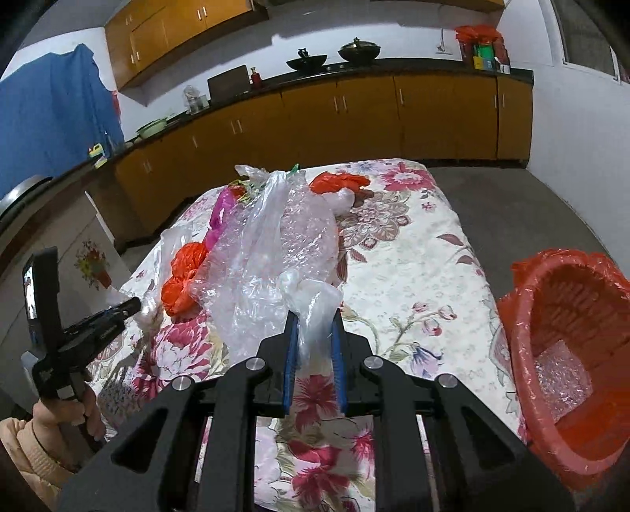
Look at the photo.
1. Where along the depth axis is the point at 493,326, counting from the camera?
6.4 in
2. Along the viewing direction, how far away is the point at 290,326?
4.1 in
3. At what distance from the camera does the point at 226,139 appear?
62.4 in
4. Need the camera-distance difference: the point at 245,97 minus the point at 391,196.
39.5 in
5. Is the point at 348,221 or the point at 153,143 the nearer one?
the point at 348,221
